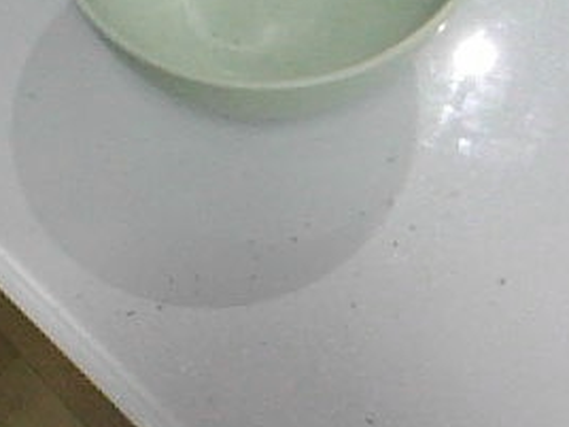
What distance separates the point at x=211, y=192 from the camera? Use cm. 34.5cm or so.
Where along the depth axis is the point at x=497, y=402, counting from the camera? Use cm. Depth: 32.1cm.
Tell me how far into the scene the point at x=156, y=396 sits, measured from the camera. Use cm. The camera is 31.8cm from the point at x=156, y=396.
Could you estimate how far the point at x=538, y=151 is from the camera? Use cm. The depth is 35.5cm.
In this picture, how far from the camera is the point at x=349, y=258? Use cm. 33.8cm or so.
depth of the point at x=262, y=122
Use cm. It's roughly 35.5cm from the lens.
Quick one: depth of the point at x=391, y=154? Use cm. Depth: 35.3cm.
